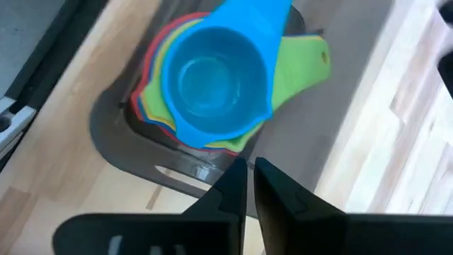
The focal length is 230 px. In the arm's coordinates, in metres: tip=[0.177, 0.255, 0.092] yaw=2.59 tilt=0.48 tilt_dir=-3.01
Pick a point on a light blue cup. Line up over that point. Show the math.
Light blue cup: at (221, 59)
Going straight down, the gripper lands at: (225, 155)
Gap right in the picture ≈ -0.001 m
Gap up in the picture ≈ 0.059 m
Picture right, in the arm's axes = (cos(yaw), sin(yaw)) = (cos(2.59), sin(2.59)) = (-0.852, 0.524)
Picture up, in the arm's axes = (-sin(yaw), cos(yaw)) = (-0.524, -0.852)
Move = gap right · picture right + gap up · picture up = -0.001 · (-0.852, 0.524) + 0.059 · (-0.524, -0.852) = (-0.030, -0.051) m
Target = tip + move = (0.177, 0.255) + (-0.030, -0.051) = (0.147, 0.204) m
Distance to move = √((-0.030)² + (-0.051)²) = 0.059 m
Lined up before the move (within 0.02 m)? 0.059 ≥ 0.02, so no
